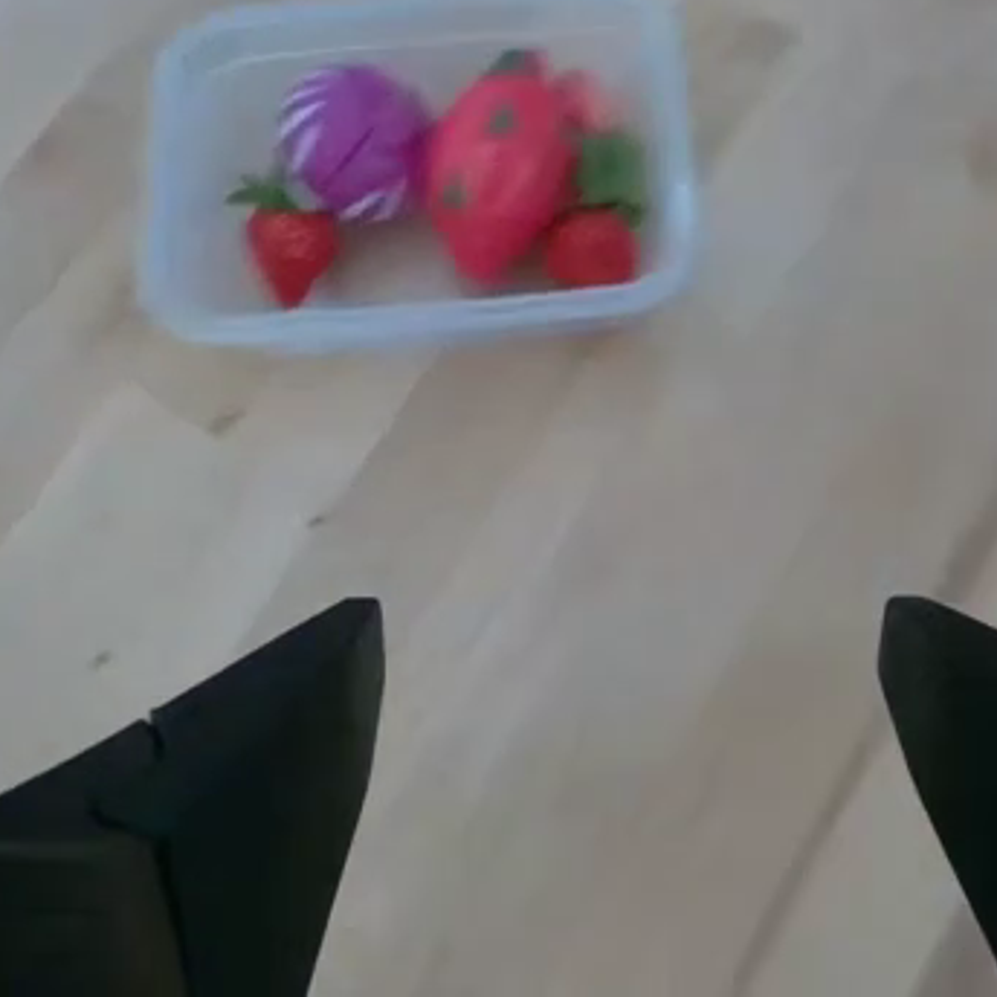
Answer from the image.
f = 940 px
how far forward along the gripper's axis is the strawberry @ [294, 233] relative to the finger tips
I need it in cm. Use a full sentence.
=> The approach-axis offset between the TCP and the strawberry @ [294, 233] is 23.2cm.
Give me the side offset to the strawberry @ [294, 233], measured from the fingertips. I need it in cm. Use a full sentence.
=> Taken left-right from the claw, the strawberry @ [294, 233] is located 10.0cm to the left.
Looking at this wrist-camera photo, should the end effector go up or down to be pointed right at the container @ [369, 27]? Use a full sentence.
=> In the camera picture, the jaws need to travel toward the container @ [369, 27] by going up.
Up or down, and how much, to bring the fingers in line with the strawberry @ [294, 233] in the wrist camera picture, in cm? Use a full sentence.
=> Seen from the wrist camera, the strawberry @ [294, 233] sits off the gripper axis vertically, at 2.7cm up.
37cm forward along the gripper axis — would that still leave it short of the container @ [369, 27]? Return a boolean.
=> False
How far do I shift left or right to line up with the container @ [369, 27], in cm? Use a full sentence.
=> To line the gripper up with the container @ [369, 27], it needs to move 7.7cm to the left.
